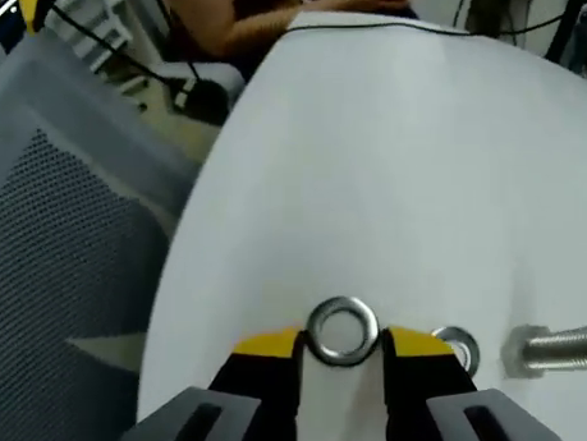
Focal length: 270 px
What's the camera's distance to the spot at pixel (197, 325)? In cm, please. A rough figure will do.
The spot at pixel (197, 325) lies at roughly 14 cm from the camera.
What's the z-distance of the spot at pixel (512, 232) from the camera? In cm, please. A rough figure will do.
The distance from the camera to the spot at pixel (512, 232) is 13 cm.
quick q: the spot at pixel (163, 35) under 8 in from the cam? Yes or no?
No
